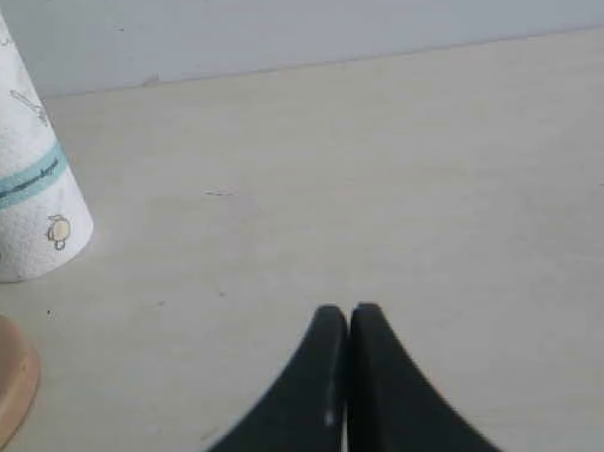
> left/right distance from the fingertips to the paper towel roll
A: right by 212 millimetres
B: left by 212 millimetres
B: left by 212 millimetres
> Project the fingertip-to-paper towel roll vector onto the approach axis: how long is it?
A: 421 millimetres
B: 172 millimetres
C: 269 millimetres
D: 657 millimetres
C: 269 millimetres
